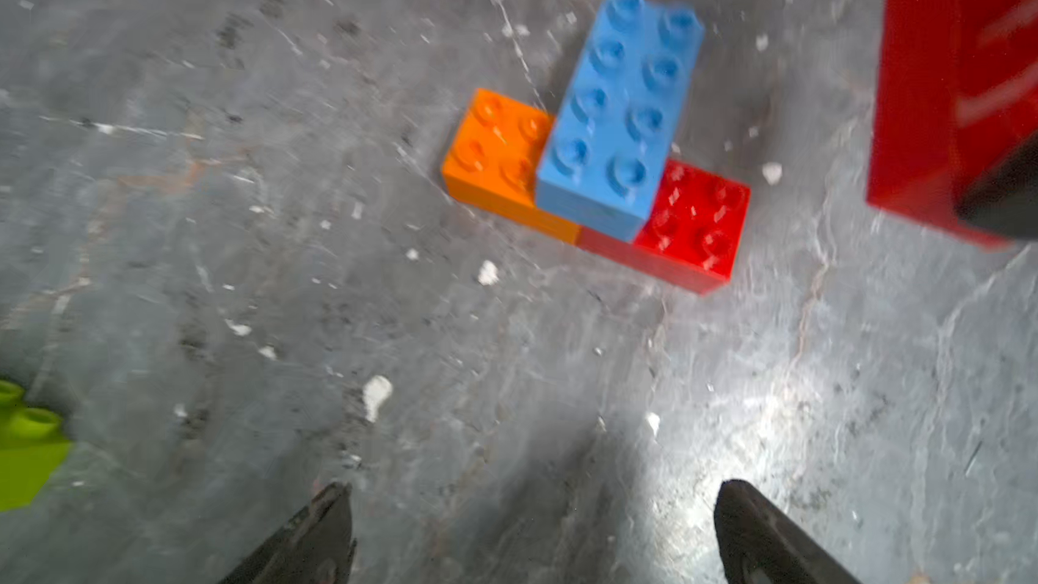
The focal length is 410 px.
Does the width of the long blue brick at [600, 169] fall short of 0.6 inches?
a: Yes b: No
b
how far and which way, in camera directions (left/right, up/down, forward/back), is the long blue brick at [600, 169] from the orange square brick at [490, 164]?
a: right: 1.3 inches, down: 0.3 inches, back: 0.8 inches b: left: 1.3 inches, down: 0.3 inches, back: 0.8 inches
a
